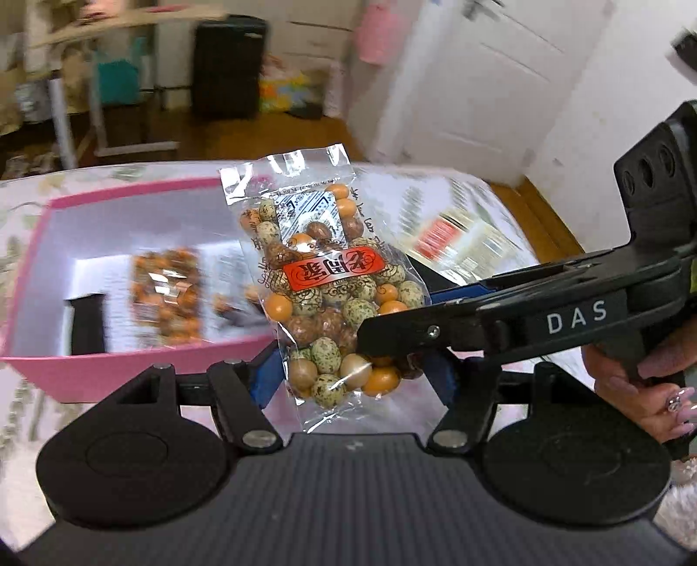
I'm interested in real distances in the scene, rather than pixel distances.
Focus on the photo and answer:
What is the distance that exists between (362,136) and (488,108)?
0.634 metres

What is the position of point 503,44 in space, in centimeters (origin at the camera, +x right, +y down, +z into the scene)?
(65.8, -97.5, 104.3)

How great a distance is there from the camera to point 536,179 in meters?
1.621

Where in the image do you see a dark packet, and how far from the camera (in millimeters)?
[87, 325], 270 millimeters

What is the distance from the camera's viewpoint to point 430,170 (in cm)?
66.8

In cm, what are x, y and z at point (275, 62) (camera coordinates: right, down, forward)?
(-40.5, -110.2, 144.7)

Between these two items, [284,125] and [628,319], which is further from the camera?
[284,125]

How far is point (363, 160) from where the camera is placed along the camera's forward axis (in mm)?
1475

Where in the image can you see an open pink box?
[57,370]

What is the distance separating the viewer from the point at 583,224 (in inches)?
53.27

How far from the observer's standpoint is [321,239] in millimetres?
190

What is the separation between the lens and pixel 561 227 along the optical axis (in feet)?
4.889

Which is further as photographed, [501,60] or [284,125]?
[284,125]

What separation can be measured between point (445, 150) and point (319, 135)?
24.84 inches

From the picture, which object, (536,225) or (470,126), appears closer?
(470,126)

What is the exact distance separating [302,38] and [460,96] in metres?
0.877

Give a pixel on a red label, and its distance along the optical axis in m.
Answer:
(334, 267), 0.178 m

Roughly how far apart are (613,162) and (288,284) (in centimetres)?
170.3

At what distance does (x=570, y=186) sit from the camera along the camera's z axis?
4.614 feet

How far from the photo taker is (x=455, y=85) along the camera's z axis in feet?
3.942
